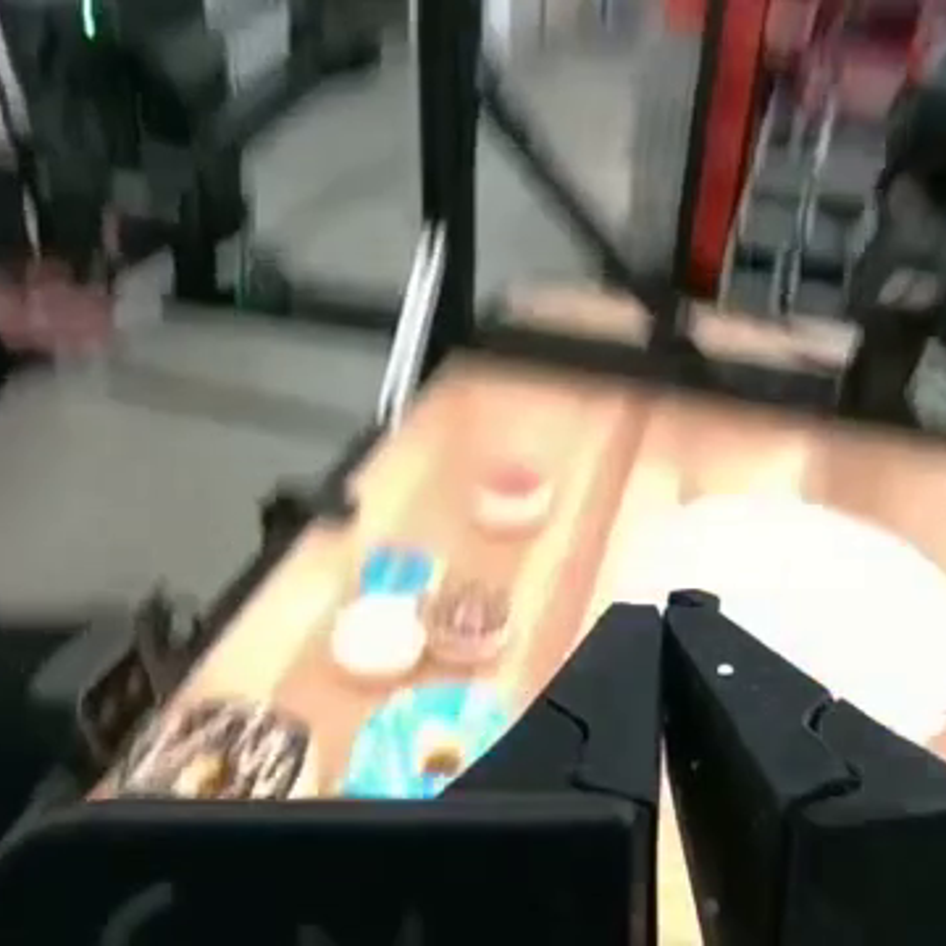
**How wide do my fingers need to spread to hold the small brown donut seen at (469, 613) (cm)? Format: JSON**
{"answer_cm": 4.4}

**Depth comparison between the blue donut seen at (455, 710) and the small brown donut seen at (469, 613): which is farther? Format: JSON**
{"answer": "small brown donut"}

**I need the actual distance from the blue donut seen at (455, 710) to the small brown donut seen at (469, 613), not the on-screen one. Measure in cm. Format: JSON**
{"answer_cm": 7.5}

